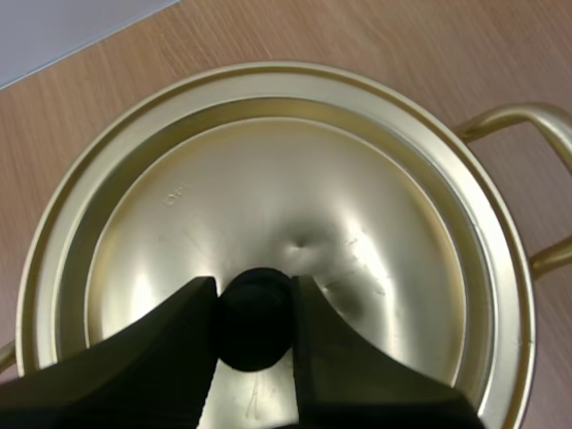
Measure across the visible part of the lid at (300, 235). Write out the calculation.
Physical span ≈ 17.0 cm
Edge pixels: (51, 203), (526, 265)
Span in pixels = √((526 - 51)² + (265 - 203)²) = 479 px
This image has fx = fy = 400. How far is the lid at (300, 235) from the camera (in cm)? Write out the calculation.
Depth = focal length · physical span / span in pixels = 400 · 17.0 / 479 = 14.2 cm
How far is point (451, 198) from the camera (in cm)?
13.8
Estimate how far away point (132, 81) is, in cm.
24.0
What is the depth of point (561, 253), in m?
0.122
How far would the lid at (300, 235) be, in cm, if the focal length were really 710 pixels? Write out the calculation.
Depth = focal length · physical span / span in pixels = 710 · 17.0 / 479 = 25.2 cm
